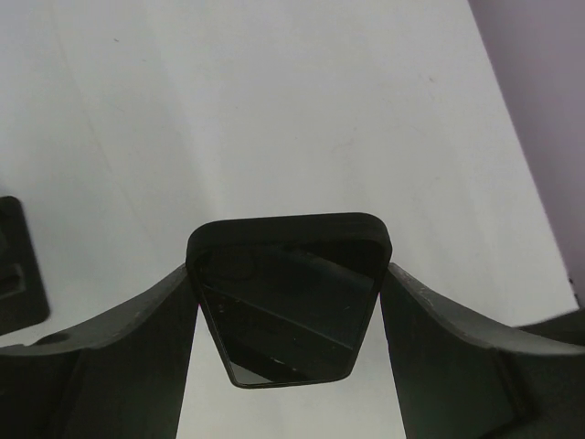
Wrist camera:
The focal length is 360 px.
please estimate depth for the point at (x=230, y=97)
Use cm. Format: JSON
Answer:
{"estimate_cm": 41.9}
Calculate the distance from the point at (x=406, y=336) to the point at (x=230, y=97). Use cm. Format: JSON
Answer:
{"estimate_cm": 37.4}
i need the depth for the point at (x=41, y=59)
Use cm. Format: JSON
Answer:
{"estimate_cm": 34.1}
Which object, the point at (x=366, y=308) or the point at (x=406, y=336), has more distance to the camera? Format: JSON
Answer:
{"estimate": "point at (x=366, y=308)"}
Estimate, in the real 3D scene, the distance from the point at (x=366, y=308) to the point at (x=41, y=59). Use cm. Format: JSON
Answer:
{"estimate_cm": 38.5}
